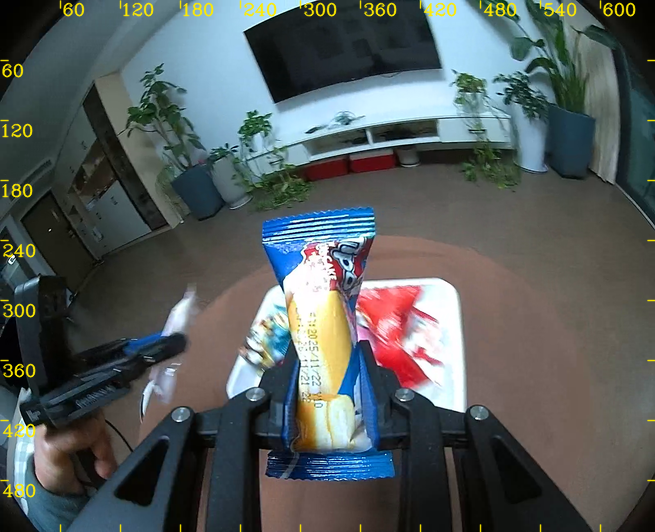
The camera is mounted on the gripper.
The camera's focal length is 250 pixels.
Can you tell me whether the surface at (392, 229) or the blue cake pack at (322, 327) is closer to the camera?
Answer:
The blue cake pack at (322, 327) is closer to the camera.
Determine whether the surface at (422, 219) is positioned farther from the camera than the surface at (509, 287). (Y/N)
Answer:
Y
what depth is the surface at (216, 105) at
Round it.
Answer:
Estimated at 167 cm.
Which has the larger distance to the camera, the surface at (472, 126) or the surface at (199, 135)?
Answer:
It's the surface at (199, 135).
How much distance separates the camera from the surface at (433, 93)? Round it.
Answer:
Roughly 139 cm from the viewpoint.
